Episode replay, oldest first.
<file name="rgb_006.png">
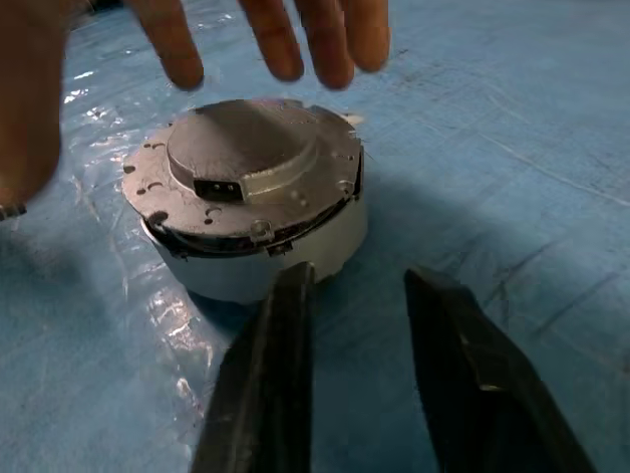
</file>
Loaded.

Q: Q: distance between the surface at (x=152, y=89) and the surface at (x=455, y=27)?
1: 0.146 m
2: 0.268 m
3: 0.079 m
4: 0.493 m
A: 2: 0.268 m
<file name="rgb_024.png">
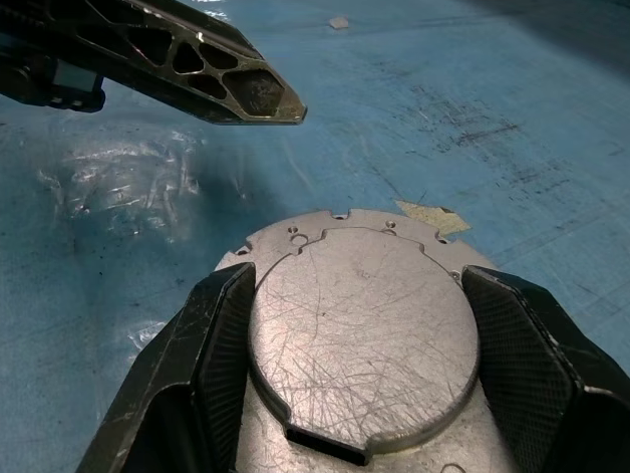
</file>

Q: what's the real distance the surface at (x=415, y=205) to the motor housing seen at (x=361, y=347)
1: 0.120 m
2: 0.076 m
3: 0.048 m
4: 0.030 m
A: 1: 0.120 m
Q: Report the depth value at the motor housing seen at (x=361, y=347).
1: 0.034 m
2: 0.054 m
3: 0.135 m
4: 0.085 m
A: 4: 0.085 m
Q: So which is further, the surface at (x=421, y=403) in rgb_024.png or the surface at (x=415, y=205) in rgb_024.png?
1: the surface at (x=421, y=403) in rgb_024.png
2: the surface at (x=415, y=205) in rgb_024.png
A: 2: the surface at (x=415, y=205) in rgb_024.png
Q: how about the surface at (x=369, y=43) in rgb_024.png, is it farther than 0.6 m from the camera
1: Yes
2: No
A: 2: No
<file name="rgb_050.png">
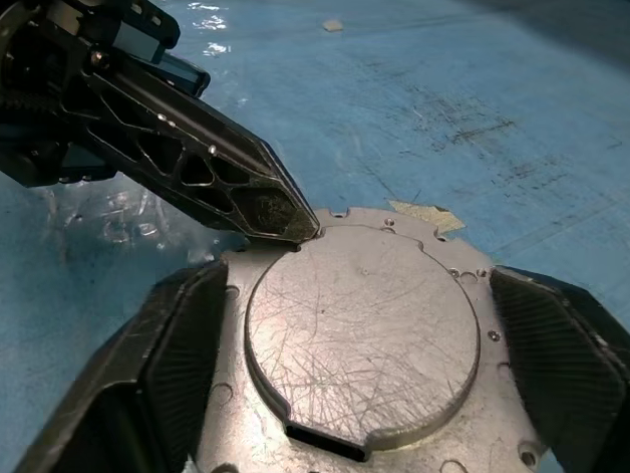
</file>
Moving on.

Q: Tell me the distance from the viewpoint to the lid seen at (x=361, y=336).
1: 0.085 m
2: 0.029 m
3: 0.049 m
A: 1: 0.085 m
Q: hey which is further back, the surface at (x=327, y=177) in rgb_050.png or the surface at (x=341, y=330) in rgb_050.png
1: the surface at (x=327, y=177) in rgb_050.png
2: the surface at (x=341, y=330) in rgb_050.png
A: 1: the surface at (x=327, y=177) in rgb_050.png
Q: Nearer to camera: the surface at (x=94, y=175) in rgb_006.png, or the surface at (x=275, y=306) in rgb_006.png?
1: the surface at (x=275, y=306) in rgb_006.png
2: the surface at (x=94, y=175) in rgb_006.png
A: 1: the surface at (x=275, y=306) in rgb_006.png
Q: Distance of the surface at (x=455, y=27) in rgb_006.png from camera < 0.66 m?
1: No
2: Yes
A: 2: Yes
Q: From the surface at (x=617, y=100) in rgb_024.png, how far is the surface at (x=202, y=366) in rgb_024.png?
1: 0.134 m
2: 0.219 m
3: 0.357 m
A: 3: 0.357 m
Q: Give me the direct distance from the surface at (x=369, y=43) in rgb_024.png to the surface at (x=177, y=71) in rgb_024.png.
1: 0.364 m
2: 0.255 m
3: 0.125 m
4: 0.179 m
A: 2: 0.255 m
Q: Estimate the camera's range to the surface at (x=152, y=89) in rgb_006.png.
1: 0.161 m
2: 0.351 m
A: 2: 0.351 m
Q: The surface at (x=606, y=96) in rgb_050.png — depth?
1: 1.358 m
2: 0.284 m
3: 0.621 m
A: 2: 0.284 m
